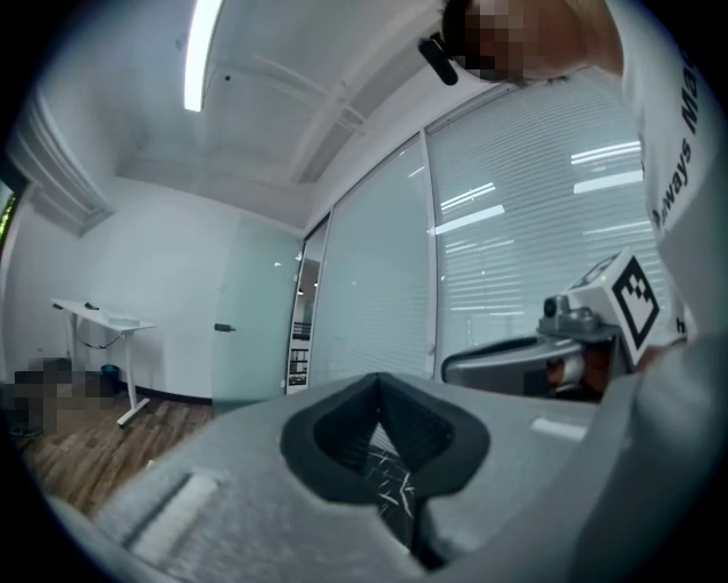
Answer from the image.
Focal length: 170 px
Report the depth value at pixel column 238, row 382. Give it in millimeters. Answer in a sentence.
Pixel column 238, row 382 is at a depth of 1512 mm.

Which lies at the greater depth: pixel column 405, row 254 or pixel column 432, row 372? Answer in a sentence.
Of pixel column 405, row 254 and pixel column 432, row 372, the more distant from the viewpoint is pixel column 405, row 254.

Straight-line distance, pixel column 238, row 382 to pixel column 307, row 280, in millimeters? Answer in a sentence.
The segment joining pixel column 238, row 382 and pixel column 307, row 280 has a length of 1654 mm.

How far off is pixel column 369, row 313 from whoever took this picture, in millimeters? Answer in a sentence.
The estimated depth of pixel column 369, row 313 from the camera is 863 mm.

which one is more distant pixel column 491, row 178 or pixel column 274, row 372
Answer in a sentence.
Between pixel column 491, row 178 and pixel column 274, row 372, the greater distance from the camera belongs to pixel column 274, row 372.

